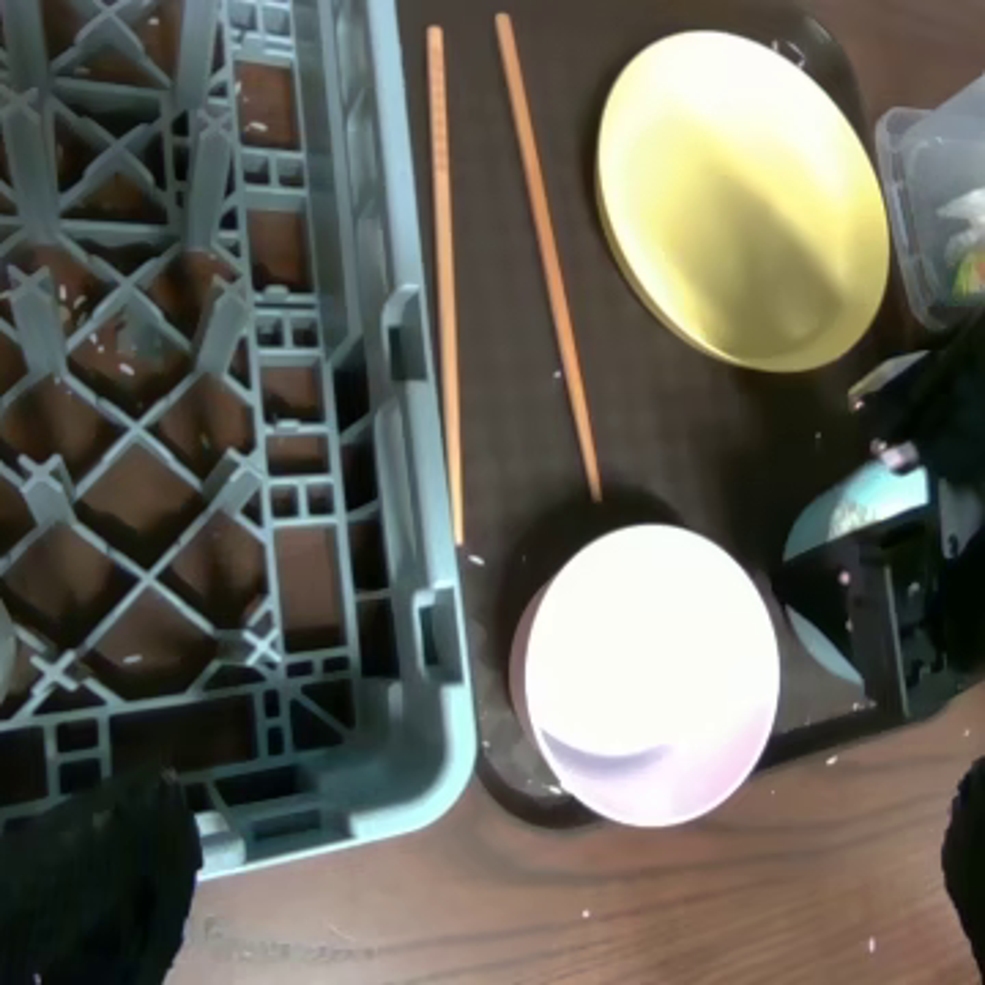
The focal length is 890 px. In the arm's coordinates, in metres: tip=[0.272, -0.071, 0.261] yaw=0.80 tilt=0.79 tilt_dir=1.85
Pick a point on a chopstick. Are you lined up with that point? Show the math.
Chopstick: pixel (526, 121)
Where the gripper would land if lowered straight down: (234, 715)
Gap right in the picture ≈ 0.109 m
Gap up in the picture ≈ 0.274 m
Picture right, in the arm's axes = (cos(yaw), sin(yaw)) = (cos(0.80), sin(0.80)) = (0.697, 0.717)
Picture up, in the arm's axes = (-sin(yaw), cos(yaw)) = (-0.717, 0.697)
Move = gap right · picture right + gap up · picture up = 0.109 · (0.697, 0.717) + 0.274 · (-0.717, 0.697) = (-0.120, 0.269) m
New position = tip + move = (0.272, -0.071) + (-0.120, 0.269) = (0.152, 0.198) m
Distance to move = √((-0.120)² + 0.269²) = 0.295 m
Lined up (within 0.02 m)? 0.295 ≥ 0.02, so no
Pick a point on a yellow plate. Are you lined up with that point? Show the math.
Yellow plate: pixel (745, 220)
Where the gripper would land if lowered straight down: (234, 715)
Gap right in the picture ≈ 0.236 m
Gap up in the picture ≈ 0.256 m
Picture right, in the arm's axes = (cos(yaw), sin(yaw)) = (cos(0.80), sin(0.80)) = (0.697, 0.717)
Picture up, in the arm's axes = (-sin(yaw), cos(yaw)) = (-0.717, 0.697)
Move = gap right · picture right + gap up · picture up = 0.236 · (0.697, 0.717) + 0.256 · (-0.717, 0.697) = (-0.019, 0.348) m
New position = tip + move = (0.272, -0.071) + (-0.019, 0.348) = (0.253, 0.277) m
Distance to move = √((-0.019)² + 0.348²) = 0.349 m
Lined up (within 0.02 m)? 0.349 ≥ 0.02, so no
